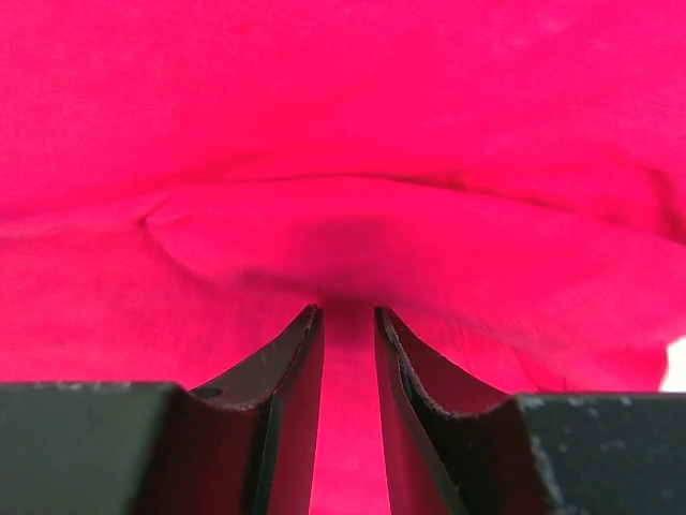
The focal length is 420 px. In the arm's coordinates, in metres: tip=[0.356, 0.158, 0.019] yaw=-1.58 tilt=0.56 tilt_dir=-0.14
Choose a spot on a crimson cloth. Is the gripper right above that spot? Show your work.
Crimson cloth: at (220, 165)
Where the gripper would land: (346, 306)
Gap right in the picture ≈ -0.039 m
Gap up in the picture ≈ 0.052 m
Picture right, in the arm's axes = (cos(yaw), sin(yaw)) = (cos(-1.58), sin(-1.58)) = (-0.009, -1.000)
Picture up, in the arm's axes = (-sin(yaw), cos(yaw)) = (1.000, -0.009)
Move = gap right × picture right + gap up × picture up = -0.039 × (-0.009, -1.000) + 0.052 × (1.000, -0.009) = (0.052, 0.039) m
Target = tip + move = (0.356, 0.158) + (0.052, 0.039) = (0.408, 0.197) m
Distance to move = √(0.052² + 0.039²) = 0.065 m
Lined up (within 0.02 m)? 0.065 ≥ 0.02, so no
